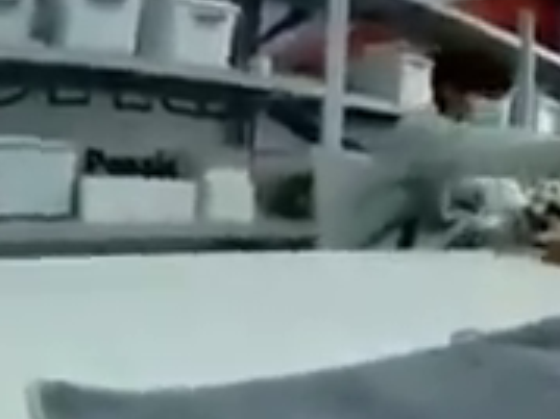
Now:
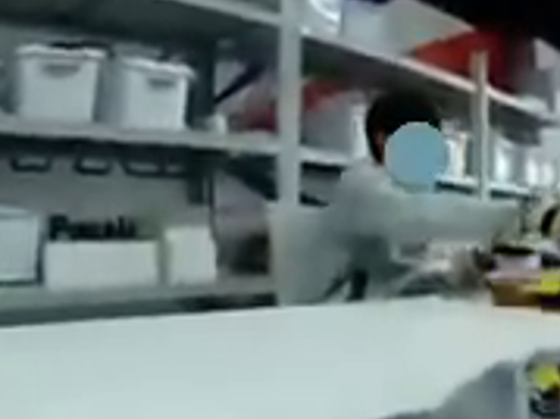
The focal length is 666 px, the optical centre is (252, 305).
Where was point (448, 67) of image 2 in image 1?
[496, 21]
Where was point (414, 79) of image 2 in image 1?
[463, 31]
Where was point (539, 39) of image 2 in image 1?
out of view
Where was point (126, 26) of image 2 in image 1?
out of view
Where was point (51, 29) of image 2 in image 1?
out of view
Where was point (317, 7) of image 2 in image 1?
out of view
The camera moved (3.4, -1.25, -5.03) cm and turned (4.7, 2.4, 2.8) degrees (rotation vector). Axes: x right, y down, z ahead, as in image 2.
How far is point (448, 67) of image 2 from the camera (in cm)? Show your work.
Same point in image 1: (496, 21)
Lens distortion: too large to triangulate
Depth by eye ~ 457.4 cm
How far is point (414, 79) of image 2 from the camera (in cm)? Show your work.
Same point in image 1: (463, 31)
Lens distortion: too large to triangulate
Depth by eye ~ 347.9 cm
